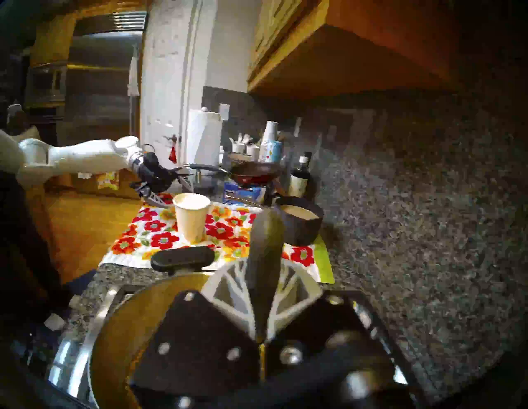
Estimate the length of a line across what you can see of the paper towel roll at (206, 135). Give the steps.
Real size ~ 15.1 cm
Edges: (186, 134), (220, 137)
Size in pixels = sqrt((220 - 186)**2 + (137 - 134)**2) = 34 px
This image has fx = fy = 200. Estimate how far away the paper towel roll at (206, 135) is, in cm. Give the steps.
Distance from the camera = focal length * real size / size in pixels = 200 * 15.1 / 34 = 88.8 cm
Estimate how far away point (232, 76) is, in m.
1.348
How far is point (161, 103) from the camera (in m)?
1.681
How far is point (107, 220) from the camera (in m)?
1.866
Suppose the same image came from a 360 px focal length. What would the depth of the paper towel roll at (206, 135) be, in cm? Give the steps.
Distance from the camera = focal length * real size / size in pixels = 360 * 15.1 / 34 = 159.9 cm
